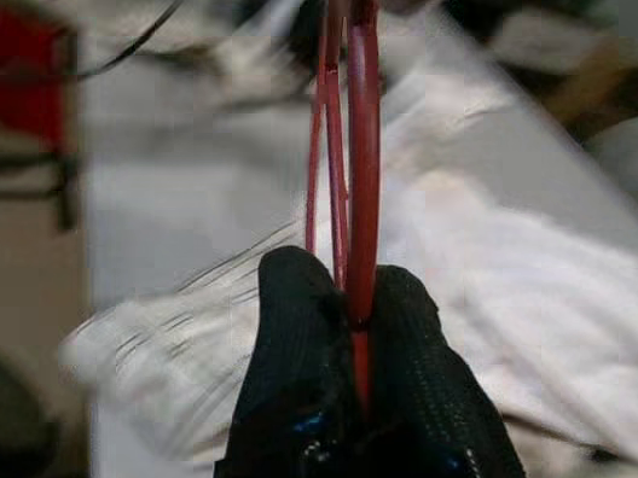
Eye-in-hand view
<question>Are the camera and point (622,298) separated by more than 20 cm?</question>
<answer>yes</answer>
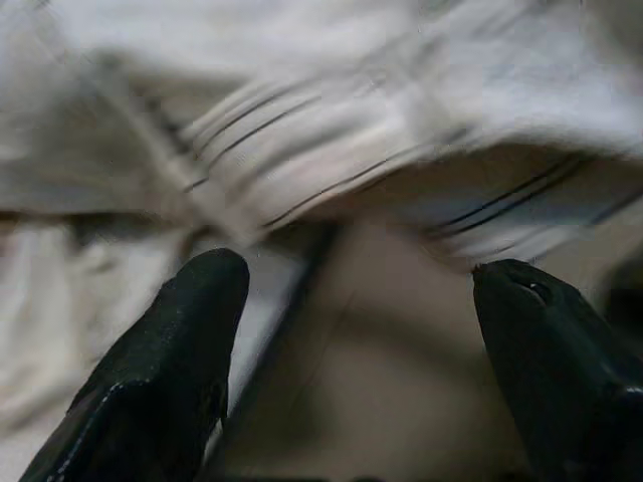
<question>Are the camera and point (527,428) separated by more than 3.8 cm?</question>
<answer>yes</answer>
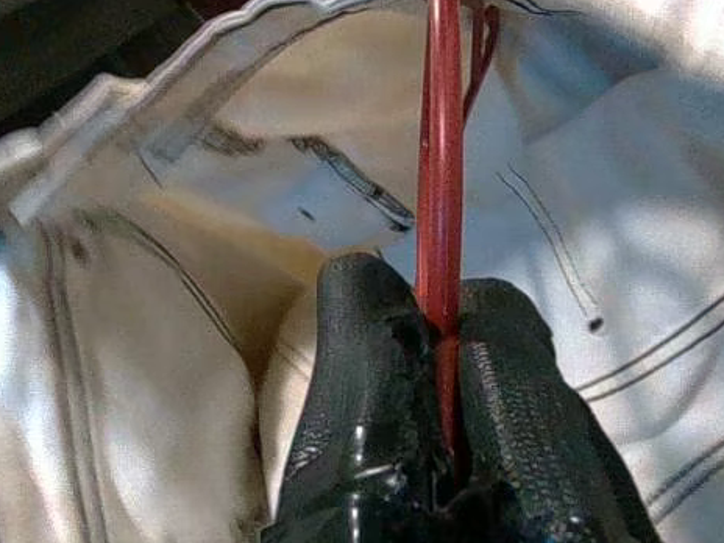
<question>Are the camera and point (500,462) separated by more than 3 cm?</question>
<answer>yes</answer>
